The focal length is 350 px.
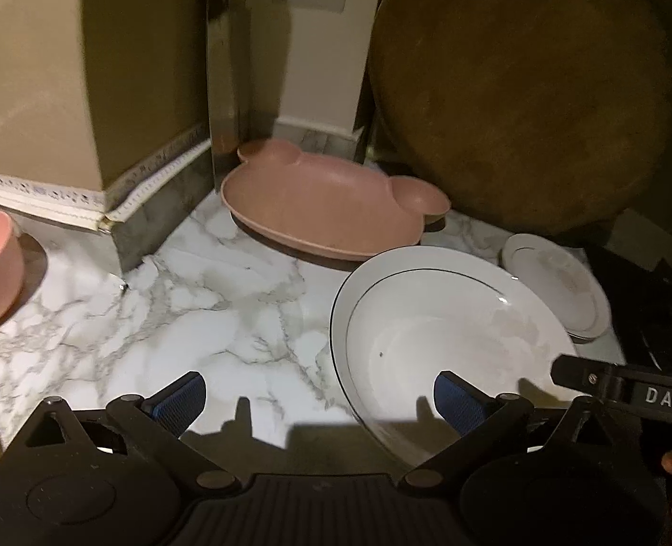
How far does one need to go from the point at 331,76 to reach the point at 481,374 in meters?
0.337

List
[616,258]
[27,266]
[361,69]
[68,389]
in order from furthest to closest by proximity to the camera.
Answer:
[616,258]
[361,69]
[27,266]
[68,389]

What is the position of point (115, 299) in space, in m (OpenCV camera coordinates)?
(-0.173, 0.019, 0.242)

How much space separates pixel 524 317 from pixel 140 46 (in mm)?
377

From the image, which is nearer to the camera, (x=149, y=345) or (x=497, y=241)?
(x=149, y=345)

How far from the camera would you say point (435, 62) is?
0.989 feet

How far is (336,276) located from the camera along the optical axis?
0.994ft

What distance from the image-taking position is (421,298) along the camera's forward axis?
0.945ft

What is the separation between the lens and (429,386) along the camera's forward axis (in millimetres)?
231

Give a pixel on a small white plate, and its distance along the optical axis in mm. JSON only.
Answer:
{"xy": [557, 287], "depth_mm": 348}

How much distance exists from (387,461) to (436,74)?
1.124 ft

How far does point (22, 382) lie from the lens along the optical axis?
171mm

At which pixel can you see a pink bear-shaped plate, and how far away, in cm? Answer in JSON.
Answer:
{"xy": [325, 201], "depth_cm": 37.7}

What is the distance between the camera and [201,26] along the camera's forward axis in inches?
9.87

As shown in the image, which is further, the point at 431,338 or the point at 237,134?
the point at 237,134

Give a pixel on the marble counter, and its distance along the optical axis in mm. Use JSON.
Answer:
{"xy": [230, 315], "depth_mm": 253}

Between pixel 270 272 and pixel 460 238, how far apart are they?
0.216m

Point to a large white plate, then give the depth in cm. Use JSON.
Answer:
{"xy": [443, 325], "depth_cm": 28.3}

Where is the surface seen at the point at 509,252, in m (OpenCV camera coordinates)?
(0.192, -0.025, 0.362)

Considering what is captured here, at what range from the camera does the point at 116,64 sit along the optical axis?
17.9cm

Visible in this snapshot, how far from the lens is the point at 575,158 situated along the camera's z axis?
12.65 inches
